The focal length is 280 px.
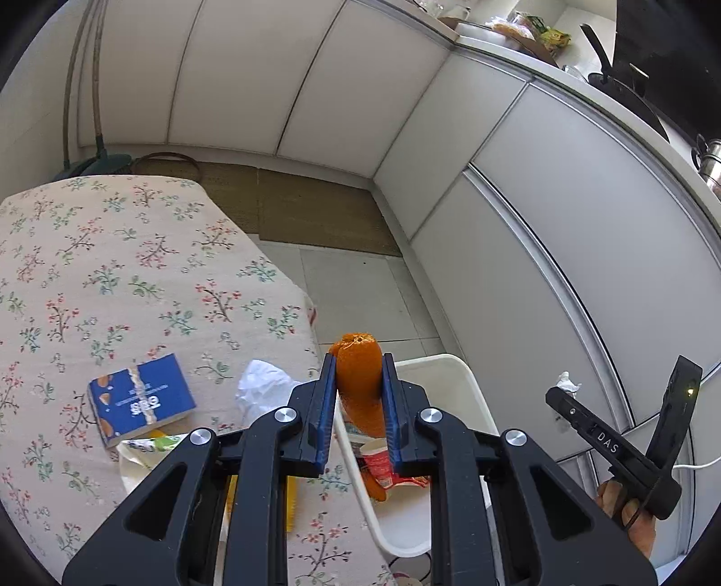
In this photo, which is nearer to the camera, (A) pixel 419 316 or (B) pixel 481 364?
(B) pixel 481 364

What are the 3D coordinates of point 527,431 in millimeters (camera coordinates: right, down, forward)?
(361, 296, 467)

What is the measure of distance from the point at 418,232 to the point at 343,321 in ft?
1.21

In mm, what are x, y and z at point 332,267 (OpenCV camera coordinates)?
(-78, -75, 774)

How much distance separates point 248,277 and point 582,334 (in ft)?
1.85

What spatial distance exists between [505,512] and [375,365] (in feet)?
0.24

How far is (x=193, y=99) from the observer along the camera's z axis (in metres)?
0.58

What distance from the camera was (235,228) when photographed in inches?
14.23

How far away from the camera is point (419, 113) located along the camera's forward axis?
81.1 cm

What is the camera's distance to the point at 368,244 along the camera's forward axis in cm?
91.9

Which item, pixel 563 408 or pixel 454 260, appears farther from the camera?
pixel 454 260

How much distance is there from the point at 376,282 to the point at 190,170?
2.446ft

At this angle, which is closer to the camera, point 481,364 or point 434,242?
point 481,364

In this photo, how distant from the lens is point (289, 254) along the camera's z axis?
28.82 inches

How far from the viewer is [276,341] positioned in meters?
0.28

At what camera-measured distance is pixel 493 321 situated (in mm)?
585

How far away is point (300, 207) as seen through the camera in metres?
0.88
